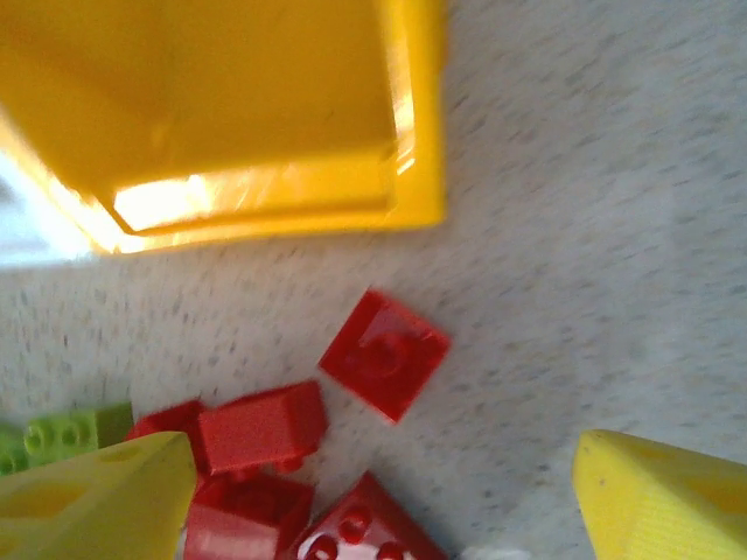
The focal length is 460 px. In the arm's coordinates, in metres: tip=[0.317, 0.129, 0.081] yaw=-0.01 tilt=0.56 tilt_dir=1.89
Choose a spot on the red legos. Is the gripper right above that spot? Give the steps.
Red legos: at (385, 354)
Where the gripper would land: (413, 407)
Error right in the picture ≈ -0.009 m
Error up in the picture ≈ 0.017 m
Picture right, in the arm's axes = (cos(yaw), sin(yaw)) = (cos(-0.01), sin(-0.01)) = (1.000, -0.010)
Picture up, in the arm's axes = (-sin(yaw), cos(yaw)) = (0.010, 1.000)
Move = error right × picture right + error up × picture up = -0.009 × (1.000, -0.010) + 0.017 × (0.010, 1.000) = (-0.009, 0.017) m
New position = tip + move = (0.317, 0.129) + (-0.009, 0.017) = (0.308, 0.146) m
Length of the move = √((-0.009)² + 0.017²) = 0.019 m
Lined up (within 0.02 m)? 0.019 < 0.02, so yes
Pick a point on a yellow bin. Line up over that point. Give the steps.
Yellow bin: at (234, 105)
Where the gripper would land: (413, 407)
Error right in the picture ≈ -0.072 m
Error up in the picture ≈ 0.111 m
Picture right, in the arm's axes = (cos(yaw), sin(yaw)) = (cos(-0.01), sin(-0.01)) = (1.000, -0.010)
Picture up, in the arm's axes = (-sin(yaw), cos(yaw)) = (0.010, 1.000)
Move = error right × picture right + error up × picture up = -0.072 × (1.000, -0.010) + 0.111 × (0.010, 1.000) = (-0.071, 0.112) m
New position = tip + move = (0.317, 0.129) + (-0.071, 0.112) = (0.246, 0.241) m
Length of the move = √((-0.071)² + 0.112²) = 0.133 m
Lined up already (within 0.02 m)? 0.133 ≥ 0.02, so no
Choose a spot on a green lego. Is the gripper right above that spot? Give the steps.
Green lego: at (58, 438)
Where the gripper would land: (413, 407)
Error right in the picture ≈ -0.135 m
Error up in the picture ≈ -0.016 m
Picture right, in the arm's axes = (cos(yaw), sin(yaw)) = (cos(-0.01), sin(-0.01)) = (1.000, -0.010)
Picture up, in the arm's axes = (-sin(yaw), cos(yaw)) = (0.010, 1.000)
Move = error right × picture right + error up × picture up = -0.135 × (1.000, -0.010) + (-0.016) × (0.010, 1.000) = (-0.135, -0.015) m
New position = tip + move = (0.317, 0.129) + (-0.135, -0.015) = (0.182, 0.114) m
Length of the move = √((-0.135)² + (-0.015)²) = 0.136 m
Lined up (within 0.02 m)? 0.136 ≥ 0.02, so no
